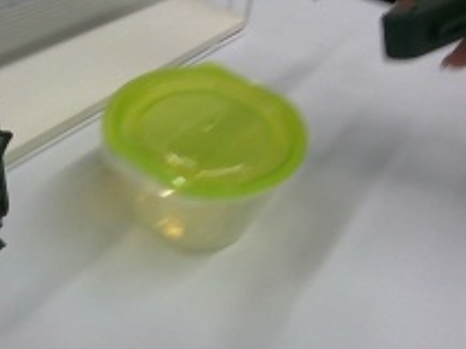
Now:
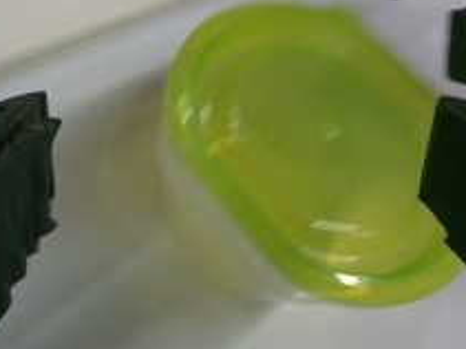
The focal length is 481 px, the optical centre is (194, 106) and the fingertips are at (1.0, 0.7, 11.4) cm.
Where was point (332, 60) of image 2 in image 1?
[206, 93]
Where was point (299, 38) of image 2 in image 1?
[182, 85]
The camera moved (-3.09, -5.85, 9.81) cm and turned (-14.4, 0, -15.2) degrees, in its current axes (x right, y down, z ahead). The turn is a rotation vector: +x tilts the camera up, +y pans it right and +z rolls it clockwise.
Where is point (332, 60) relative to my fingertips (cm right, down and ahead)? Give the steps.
In image 1: (206, 93)
Lens distortion: small
Corrected for the turn = (206, 93) rotated by (14.4, 0, 15.2) degrees = (226, -26)
Parallax in x = 226 - 332 = -106 px
Pixels from centre = 226 - 194 = 32 px
Depth = (focal length · move right - pixels from centre · move ahead) / parallax = (481 · (-3.09) - 32 · 9.81) / (-106) = (-1486.29 - 313.92) / (-106) = -1800.21 / (-106) = 17.0 cm
Right of the camera = (x - centre x) · depth / focal length = (332 - 194) · 17.0 / 481 = 4.9 cm
Down from the camera = (y - centre y) · depth / focal length = (60 - 106) · 17.0 / 481 = -1.6 cm
From the fingertips = (right, down, depth) - fingertips = (4.9, -1.6, 17.0) - (1.0, 0.7, 11.4) = (3.9, -2.3, 5.6) cm
Between the fingers? no
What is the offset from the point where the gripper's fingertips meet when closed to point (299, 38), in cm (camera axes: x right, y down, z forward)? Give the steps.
In image 1: (182, 85)
Lens distortion: small
Corrected for the turn = (182, 85) rotated by (14.4, 0, 15.2) degrees = (204, -41)
Parallax in x = 204 - 299 = -95 px
Pixels from centre = 204 - 194 = 10 px
Depth = (focal length · move right - pixels from centre · move ahead) / parallax = (481 · (-3.09) - 10 · 9.81) / (-95) = (-1486.29 - 98.1) / (-95) = -1584.39 / (-95) = 16.7 cm
Right of the camera = (x - centre x) · depth / focal length = (299 - 194) · 16.7 / 481 = 3.6 cm
Down from the camera = (y - centre y) · depth / focal length = (38 - 106) · 16.7 / 481 = -2.4 cm
From the fingertips = (right, down, depth) - fingertips = (3.6, -2.4, 16.7) - (1.0, 0.7, 11.4) = (2.6, -3.1, 5.3) cm
Between the fingers? no
